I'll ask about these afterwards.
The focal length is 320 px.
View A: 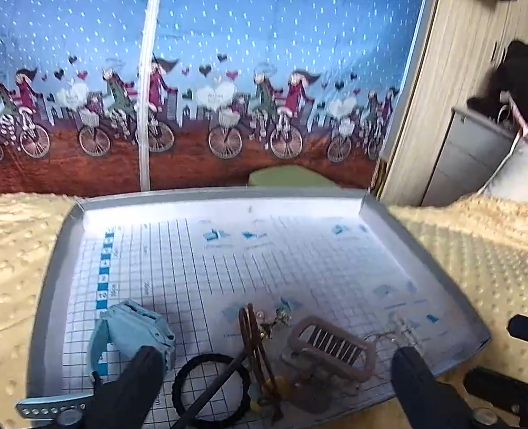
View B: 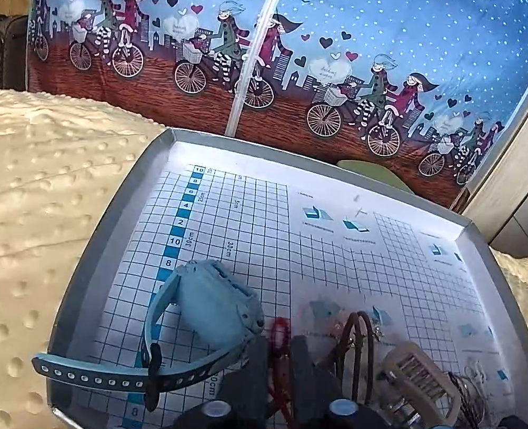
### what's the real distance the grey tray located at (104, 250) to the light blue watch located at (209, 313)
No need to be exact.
80 mm

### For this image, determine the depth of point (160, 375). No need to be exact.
110 mm

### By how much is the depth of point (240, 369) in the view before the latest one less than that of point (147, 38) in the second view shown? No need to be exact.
526 mm

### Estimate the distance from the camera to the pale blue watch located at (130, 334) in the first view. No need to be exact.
182 mm

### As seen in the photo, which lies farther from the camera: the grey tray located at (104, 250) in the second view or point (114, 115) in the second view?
point (114, 115) in the second view

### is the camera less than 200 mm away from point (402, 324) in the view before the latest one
no

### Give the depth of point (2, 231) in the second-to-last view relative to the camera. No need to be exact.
274 mm

